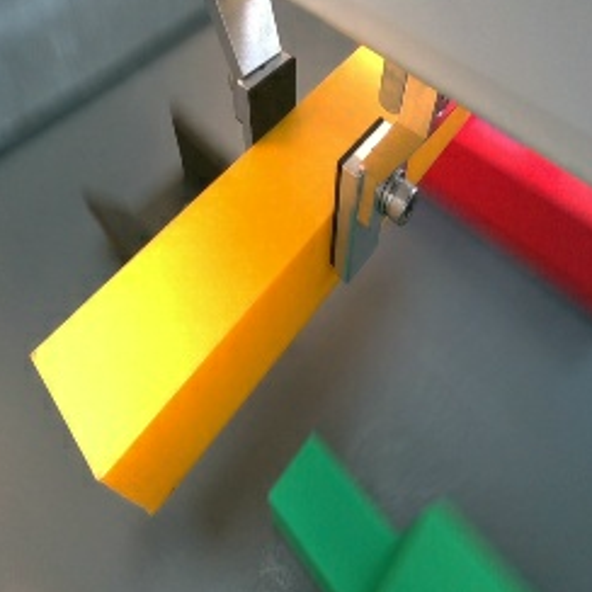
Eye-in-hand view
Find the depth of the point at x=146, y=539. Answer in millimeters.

206 mm

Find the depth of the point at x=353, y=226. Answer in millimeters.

140 mm

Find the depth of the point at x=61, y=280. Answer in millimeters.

283 mm

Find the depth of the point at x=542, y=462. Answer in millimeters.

222 mm

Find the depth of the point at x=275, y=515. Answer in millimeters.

183 mm

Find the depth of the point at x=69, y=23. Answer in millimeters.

371 mm

